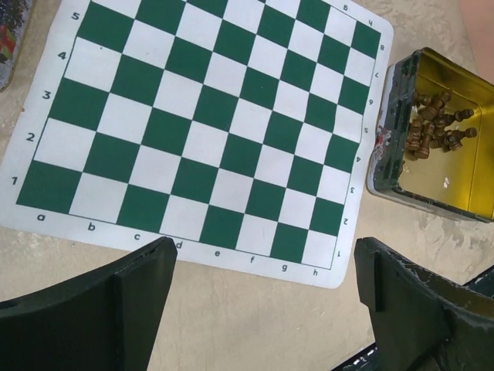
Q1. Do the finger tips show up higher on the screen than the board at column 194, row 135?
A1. no

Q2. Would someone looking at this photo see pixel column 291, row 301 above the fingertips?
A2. no

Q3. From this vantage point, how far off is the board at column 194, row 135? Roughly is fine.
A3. approx. 32 cm

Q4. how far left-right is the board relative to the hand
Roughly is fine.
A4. 8 cm to the left

